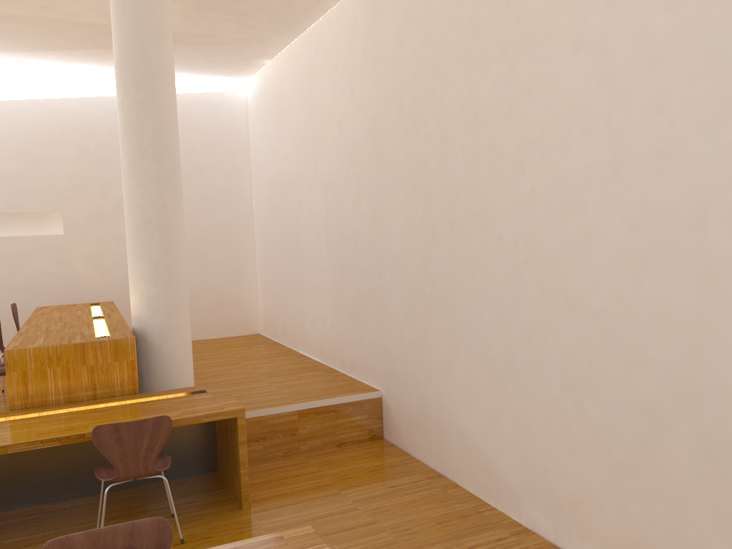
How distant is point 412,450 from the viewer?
14.8ft

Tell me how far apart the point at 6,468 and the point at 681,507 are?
3.70 metres

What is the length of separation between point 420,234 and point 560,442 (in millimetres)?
1667

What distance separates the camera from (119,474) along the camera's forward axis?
10.6 ft

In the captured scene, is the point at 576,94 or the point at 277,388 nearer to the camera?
the point at 576,94

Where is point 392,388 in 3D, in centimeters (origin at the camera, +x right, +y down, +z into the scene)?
(20, 86, 476)

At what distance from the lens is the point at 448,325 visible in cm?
396

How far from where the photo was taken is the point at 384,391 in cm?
489

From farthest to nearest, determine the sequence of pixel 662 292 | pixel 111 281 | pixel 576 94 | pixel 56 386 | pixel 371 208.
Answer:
pixel 111 281 → pixel 371 208 → pixel 56 386 → pixel 576 94 → pixel 662 292

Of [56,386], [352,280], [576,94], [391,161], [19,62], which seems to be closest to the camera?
[576,94]

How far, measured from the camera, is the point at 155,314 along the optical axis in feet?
15.3

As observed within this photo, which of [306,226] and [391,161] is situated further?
[306,226]

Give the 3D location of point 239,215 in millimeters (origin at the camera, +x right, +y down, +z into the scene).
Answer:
(-1614, -755, 8112)

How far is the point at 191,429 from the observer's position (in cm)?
431

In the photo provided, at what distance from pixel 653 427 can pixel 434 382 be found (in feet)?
5.75

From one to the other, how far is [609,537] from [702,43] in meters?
2.07

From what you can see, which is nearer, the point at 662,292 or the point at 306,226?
the point at 662,292

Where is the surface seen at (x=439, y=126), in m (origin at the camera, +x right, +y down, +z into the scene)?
(0.45, -0.91, 3.90)

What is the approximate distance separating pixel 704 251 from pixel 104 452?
2870 millimetres

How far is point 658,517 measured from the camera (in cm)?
257

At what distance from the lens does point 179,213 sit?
4756 mm

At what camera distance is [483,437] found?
3.68 metres

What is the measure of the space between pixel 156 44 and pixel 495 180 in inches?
109
